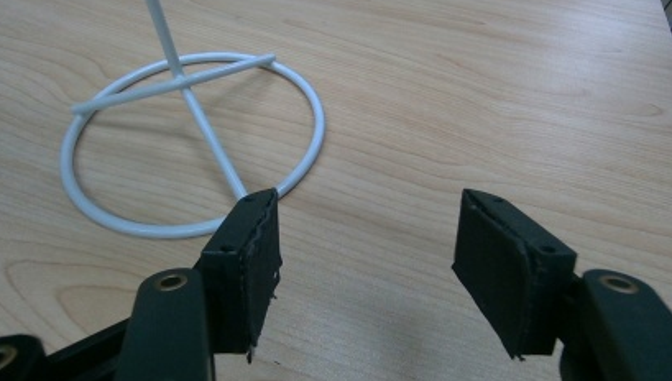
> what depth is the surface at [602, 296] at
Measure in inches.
2.4 inches
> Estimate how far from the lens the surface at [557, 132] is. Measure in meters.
0.200 meters
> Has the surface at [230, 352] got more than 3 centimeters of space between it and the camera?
yes
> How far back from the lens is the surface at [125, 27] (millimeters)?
257 millimeters
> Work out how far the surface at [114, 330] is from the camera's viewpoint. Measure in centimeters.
6.2 centimeters
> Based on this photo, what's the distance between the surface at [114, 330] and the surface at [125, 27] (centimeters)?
26.7 centimeters
